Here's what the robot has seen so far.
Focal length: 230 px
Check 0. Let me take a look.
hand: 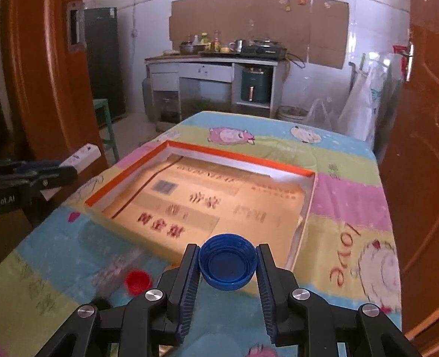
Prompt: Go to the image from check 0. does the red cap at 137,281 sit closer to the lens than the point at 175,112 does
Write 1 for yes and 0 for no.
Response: 1

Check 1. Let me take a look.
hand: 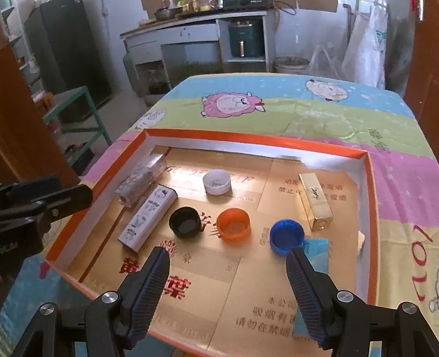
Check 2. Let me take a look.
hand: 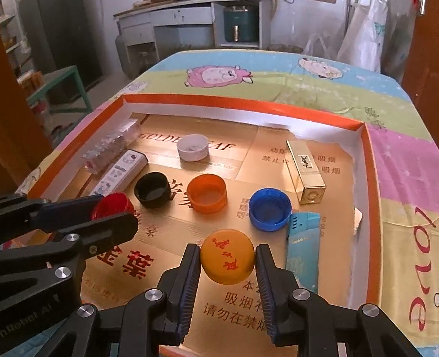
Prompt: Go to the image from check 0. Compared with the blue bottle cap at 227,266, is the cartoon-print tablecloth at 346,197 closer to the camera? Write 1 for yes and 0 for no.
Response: 0

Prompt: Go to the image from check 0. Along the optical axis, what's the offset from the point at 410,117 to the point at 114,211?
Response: Around -12.8 inches, I think.

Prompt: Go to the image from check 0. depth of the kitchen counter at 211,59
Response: About 63.9 inches from the camera.

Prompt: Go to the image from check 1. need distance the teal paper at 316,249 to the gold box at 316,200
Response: About 1.8 inches.

